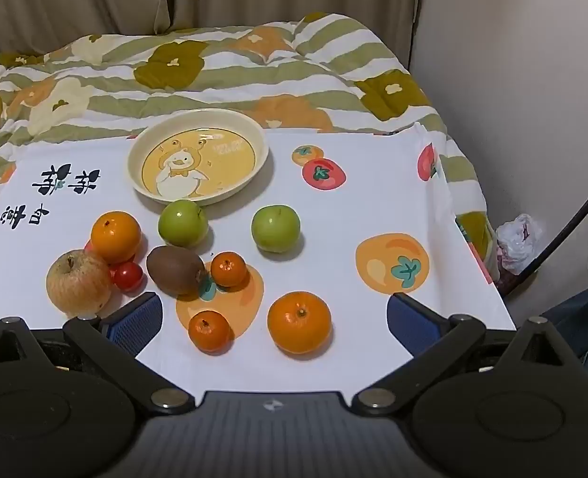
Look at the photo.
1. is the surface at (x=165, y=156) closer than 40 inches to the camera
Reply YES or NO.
YES.
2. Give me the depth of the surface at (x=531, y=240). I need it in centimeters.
72.6 centimeters.
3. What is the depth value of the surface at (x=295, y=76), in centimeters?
90.9 centimeters.
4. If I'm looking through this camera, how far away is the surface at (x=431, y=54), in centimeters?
118.7 centimeters.
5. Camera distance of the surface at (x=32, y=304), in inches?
12.9 inches.
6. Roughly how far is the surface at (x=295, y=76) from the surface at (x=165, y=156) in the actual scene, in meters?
0.578 meters.
